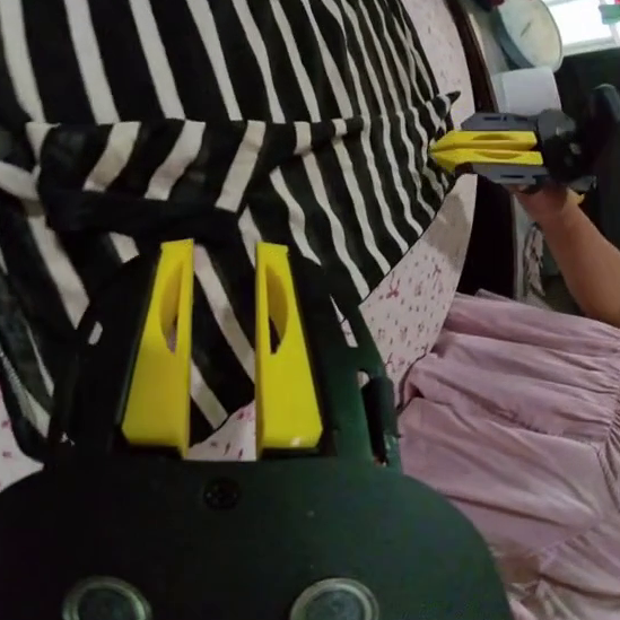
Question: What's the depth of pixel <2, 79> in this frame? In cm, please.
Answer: 7.8 centimetres

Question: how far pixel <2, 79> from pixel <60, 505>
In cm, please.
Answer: 19.1 centimetres

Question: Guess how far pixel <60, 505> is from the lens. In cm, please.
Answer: 4.0 centimetres

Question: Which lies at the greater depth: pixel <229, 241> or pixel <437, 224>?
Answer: pixel <437, 224>

